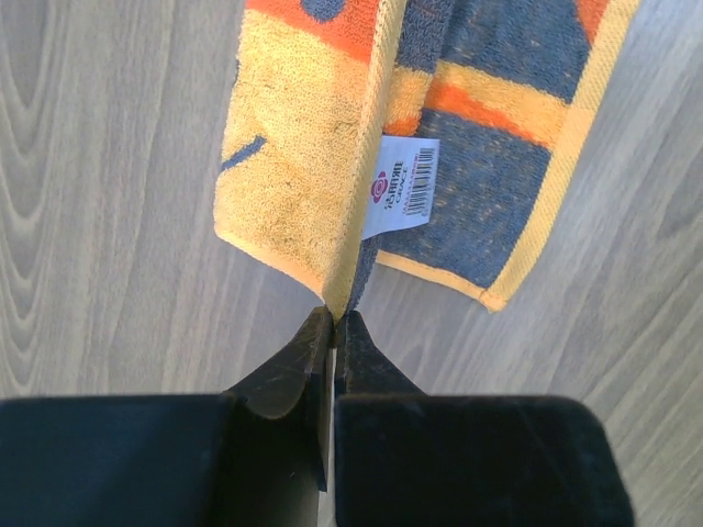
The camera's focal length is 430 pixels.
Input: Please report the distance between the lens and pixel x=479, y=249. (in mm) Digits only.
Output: 178
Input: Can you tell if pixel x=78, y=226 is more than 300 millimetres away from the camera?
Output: no
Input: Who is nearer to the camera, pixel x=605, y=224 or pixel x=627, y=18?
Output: pixel x=627, y=18
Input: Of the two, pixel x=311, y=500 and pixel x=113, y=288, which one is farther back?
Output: pixel x=113, y=288
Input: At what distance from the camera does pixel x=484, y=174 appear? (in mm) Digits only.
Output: 167
